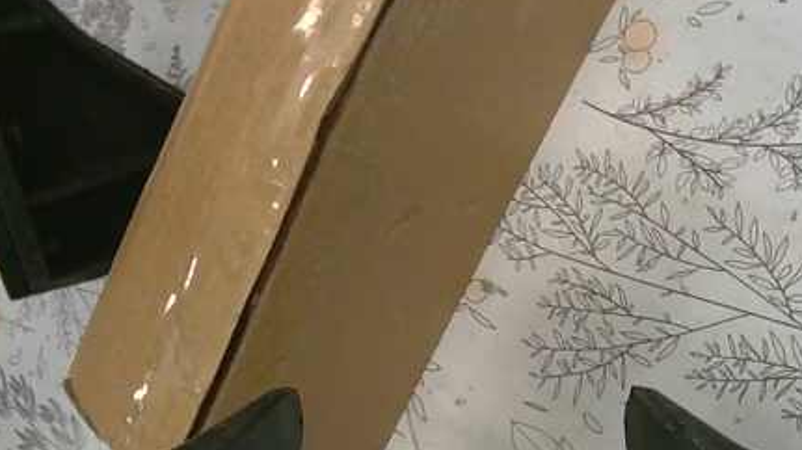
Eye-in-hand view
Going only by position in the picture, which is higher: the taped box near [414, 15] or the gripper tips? The taped box near [414, 15].
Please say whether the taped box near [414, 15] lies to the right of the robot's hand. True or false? False.
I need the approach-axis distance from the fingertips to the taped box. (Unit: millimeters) 68 millimetres.
